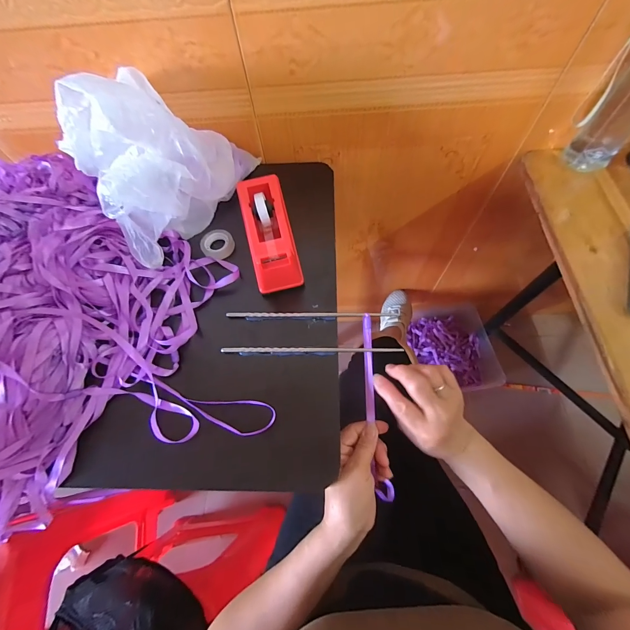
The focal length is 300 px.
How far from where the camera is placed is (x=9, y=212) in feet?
1.384

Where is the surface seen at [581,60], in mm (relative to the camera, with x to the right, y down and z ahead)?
(397, -380, 448)

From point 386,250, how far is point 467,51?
0.479 metres

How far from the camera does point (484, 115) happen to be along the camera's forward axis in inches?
19.17

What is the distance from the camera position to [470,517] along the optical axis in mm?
482

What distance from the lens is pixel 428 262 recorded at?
2.804 ft

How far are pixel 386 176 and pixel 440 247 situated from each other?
0.283 meters

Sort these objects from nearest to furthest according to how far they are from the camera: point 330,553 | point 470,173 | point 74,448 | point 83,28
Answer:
point 330,553 → point 74,448 → point 83,28 → point 470,173

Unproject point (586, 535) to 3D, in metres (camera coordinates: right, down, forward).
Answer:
(0.282, 0.229, 0.312)

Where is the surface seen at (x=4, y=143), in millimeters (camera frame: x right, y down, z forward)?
(-558, -308, 540)

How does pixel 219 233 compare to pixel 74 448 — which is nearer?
pixel 74 448

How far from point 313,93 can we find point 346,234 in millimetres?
306

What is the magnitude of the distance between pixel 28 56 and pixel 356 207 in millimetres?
558

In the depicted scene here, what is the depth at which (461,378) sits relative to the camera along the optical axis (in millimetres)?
1009

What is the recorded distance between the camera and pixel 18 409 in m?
0.325

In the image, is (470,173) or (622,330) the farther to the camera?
(470,173)

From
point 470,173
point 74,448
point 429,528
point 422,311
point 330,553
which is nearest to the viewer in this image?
point 330,553

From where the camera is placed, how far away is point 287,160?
0.546 metres

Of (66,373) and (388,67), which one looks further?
(388,67)

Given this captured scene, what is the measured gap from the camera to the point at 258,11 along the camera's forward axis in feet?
1.213

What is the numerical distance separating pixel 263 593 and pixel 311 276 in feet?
1.763

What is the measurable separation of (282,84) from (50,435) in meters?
0.552

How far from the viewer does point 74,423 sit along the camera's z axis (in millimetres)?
353
